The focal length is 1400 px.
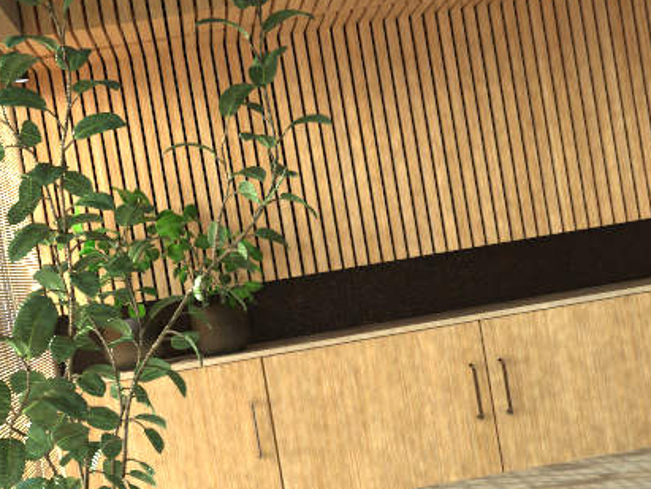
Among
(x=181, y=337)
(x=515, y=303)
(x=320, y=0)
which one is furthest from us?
(x=515, y=303)

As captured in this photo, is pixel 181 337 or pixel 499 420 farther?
pixel 499 420

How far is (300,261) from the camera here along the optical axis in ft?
28.2

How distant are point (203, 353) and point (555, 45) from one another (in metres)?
2.82

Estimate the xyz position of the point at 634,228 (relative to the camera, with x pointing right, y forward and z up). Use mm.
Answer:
(1923, 8760, 97)

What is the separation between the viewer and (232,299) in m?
7.95

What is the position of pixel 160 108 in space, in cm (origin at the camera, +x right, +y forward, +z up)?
(-97, 834, 80)

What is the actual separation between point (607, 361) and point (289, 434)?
1843 millimetres

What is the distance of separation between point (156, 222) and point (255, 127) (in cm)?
82

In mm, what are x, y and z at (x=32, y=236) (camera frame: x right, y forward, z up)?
(-1094, 5250, 28)

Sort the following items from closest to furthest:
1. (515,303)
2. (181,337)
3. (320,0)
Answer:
(181,337), (320,0), (515,303)

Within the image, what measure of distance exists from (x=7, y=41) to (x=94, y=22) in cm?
229

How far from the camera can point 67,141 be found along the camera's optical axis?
8286mm

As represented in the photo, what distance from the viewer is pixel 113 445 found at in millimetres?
5933

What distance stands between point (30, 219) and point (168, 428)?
1.54 meters

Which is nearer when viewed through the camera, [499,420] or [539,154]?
[499,420]

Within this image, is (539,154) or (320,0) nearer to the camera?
(320,0)

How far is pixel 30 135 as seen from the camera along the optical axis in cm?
584

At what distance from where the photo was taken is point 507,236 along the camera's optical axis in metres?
8.49

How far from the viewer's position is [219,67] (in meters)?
8.37

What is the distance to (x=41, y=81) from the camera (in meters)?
8.28

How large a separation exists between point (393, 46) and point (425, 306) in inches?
62.4

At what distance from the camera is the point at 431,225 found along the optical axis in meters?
8.46
